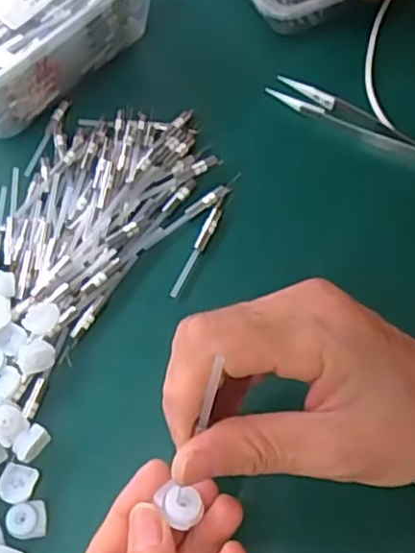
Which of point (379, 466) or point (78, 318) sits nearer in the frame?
point (379, 466)

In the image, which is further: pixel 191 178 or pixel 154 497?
pixel 191 178

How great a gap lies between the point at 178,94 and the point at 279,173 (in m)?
0.091

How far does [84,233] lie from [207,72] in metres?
0.152

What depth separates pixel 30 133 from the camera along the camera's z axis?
1.367 ft

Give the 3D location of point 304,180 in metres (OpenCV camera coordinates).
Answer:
(0.058, -0.058, 0.403)

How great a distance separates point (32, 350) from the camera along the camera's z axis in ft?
1.077

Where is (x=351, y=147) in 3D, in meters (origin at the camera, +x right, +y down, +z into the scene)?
(0.087, -0.078, 0.405)

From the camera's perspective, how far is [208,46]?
0.454 m

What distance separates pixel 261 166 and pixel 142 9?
147 millimetres

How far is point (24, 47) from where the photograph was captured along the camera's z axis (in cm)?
37.9

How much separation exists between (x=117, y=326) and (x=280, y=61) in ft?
0.702

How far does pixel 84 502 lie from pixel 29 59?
0.245 metres

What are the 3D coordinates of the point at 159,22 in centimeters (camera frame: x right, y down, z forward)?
(-3.4, -17.7, 46.0)

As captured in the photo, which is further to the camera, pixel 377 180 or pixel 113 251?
pixel 377 180

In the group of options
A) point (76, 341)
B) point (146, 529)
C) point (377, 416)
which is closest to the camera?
point (377, 416)

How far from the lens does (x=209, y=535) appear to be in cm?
25.4

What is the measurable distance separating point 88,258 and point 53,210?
41mm

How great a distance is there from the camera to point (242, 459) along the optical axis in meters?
0.222

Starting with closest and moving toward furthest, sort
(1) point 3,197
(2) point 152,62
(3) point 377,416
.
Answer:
(3) point 377,416
(1) point 3,197
(2) point 152,62

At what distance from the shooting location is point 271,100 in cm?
42.6

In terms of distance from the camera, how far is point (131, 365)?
33.9 centimetres

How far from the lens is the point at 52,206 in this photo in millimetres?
376
